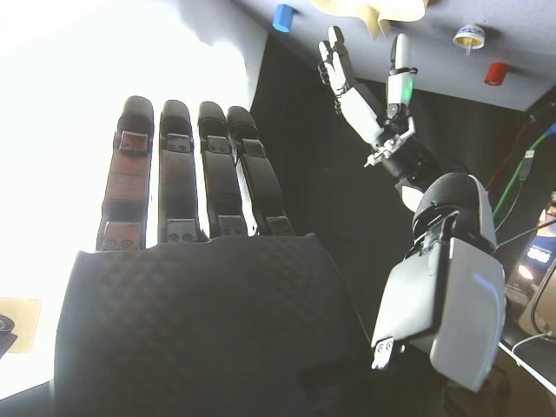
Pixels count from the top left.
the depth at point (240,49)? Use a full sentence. Seen from the camera, point (240,49) lies at a depth of 574 mm.
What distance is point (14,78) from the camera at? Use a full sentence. The z-distance from the camera to point (14,78) is 329 mm.
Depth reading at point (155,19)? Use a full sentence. Looking through the camera, point (155,19) is about 427 mm away.
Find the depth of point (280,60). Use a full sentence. The z-distance from the camera to point (280,60) is 671 mm.
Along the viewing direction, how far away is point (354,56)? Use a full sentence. The camera sees point (354,56) at a depth of 609 mm.
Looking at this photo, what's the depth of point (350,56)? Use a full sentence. Point (350,56) appears at a camera distance of 613 mm.
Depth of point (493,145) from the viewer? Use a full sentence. In camera coordinates, point (493,145) has a depth of 673 mm.
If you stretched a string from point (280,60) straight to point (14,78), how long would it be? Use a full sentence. The 3D distance between point (280,60) and point (14,78) comes to 529 mm.
